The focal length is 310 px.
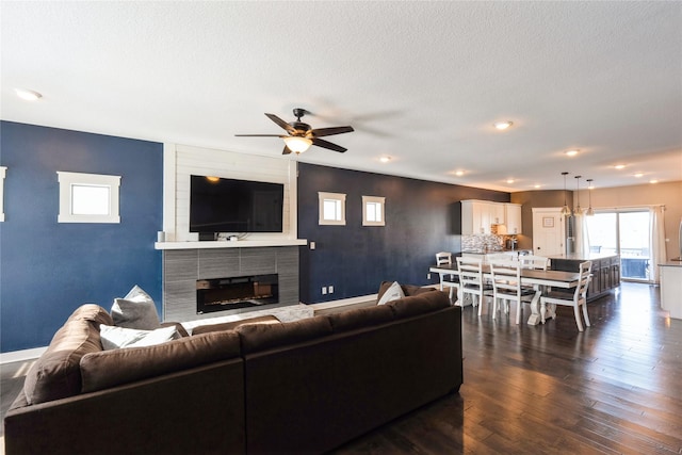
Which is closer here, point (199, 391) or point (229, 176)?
point (199, 391)

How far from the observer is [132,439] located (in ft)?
4.71

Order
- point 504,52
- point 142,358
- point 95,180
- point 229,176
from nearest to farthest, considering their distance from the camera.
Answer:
1. point 142,358
2. point 504,52
3. point 95,180
4. point 229,176

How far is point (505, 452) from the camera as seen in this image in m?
2.03

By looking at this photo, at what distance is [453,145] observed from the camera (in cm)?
464

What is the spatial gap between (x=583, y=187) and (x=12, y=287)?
39.1 ft

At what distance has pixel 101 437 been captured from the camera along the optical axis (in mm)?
1382

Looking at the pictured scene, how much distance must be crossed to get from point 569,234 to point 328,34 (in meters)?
10.3

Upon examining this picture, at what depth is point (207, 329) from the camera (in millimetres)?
3135

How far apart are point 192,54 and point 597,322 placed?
6.30 meters

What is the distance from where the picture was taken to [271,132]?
4.02 m

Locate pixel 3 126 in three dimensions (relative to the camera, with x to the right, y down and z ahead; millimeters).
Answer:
(-3861, -1159, 3568)

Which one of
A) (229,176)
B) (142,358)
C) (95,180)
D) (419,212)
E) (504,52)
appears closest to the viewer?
(142,358)

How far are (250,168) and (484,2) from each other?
13.4 ft

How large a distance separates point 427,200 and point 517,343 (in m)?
4.33

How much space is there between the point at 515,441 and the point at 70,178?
5.25m

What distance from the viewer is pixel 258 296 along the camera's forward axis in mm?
5082

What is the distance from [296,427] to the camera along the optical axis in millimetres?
1871

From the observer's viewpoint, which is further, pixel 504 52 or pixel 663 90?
pixel 663 90

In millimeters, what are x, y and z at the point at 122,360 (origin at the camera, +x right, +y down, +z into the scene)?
(-1037, 631, 1477)

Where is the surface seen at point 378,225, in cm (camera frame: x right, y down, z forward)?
(82, -5, 675)

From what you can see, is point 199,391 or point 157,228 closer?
point 199,391

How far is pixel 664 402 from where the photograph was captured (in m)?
2.58
